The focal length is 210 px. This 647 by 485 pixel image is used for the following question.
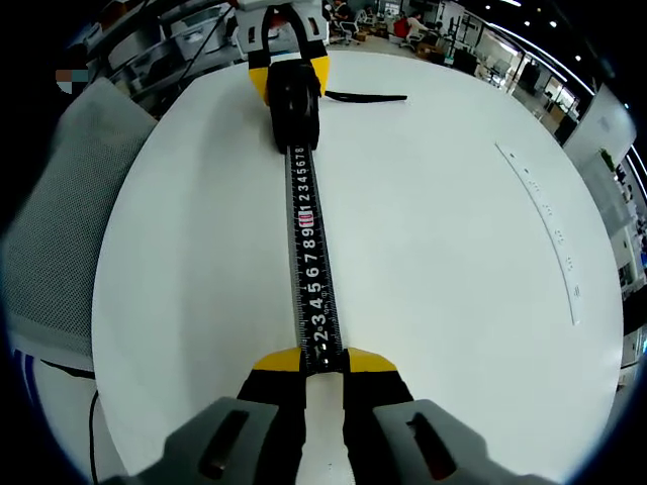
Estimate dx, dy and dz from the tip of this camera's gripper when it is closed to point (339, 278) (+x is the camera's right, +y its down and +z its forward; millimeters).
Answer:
(4, -43, 19)

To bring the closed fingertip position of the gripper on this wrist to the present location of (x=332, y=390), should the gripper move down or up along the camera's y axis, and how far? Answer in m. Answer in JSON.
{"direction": "down", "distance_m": 0.027}

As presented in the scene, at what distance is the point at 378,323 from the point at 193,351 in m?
0.13

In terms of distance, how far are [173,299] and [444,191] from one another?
257 millimetres

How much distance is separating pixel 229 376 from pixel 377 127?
27.8 cm

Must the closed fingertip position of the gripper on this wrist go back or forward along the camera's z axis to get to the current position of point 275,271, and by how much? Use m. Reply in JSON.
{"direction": "forward", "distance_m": 0.020}

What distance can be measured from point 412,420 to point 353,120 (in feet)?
0.89

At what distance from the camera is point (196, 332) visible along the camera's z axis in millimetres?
126

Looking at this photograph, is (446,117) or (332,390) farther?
(446,117)

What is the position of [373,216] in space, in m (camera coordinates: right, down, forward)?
(0.037, -0.026, 0.164)

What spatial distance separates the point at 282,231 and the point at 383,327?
10.0cm

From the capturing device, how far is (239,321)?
131 millimetres

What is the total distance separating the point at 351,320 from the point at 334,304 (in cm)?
1.8

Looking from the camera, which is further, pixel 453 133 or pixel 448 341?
pixel 453 133

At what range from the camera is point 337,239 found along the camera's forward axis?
0.511 ft

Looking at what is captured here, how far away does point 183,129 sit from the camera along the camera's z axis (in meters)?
0.23

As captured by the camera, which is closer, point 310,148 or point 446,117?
point 310,148

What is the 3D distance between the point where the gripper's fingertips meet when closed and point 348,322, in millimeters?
19

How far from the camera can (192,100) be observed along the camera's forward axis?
27.7 centimetres

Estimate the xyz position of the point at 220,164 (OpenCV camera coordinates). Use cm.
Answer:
(-11.0, -9.0, 19.1)

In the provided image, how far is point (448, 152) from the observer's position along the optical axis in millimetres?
204

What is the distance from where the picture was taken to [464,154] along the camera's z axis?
0.675 ft

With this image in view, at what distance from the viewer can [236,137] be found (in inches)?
8.22

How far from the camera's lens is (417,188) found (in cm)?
17.8

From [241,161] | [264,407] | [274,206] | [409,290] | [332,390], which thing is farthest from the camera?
[241,161]

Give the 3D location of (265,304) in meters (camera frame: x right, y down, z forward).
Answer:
(-0.041, 0.037, 0.136)

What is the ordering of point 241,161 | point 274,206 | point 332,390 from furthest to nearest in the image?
point 241,161
point 274,206
point 332,390
